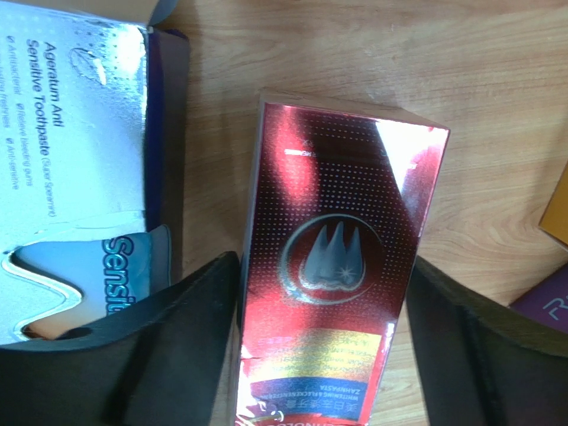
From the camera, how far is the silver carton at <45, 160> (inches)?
Approx. 4.2 inches
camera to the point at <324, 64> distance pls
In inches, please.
Approx. 5.4 inches
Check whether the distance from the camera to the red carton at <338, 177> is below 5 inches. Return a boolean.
True
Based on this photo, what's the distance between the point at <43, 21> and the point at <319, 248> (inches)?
Approx. 3.5 inches
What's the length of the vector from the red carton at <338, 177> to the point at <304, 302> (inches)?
Approx. 1.6 inches
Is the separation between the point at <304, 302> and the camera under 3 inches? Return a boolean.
False
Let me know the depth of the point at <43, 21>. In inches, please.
Approx. 3.7 inches
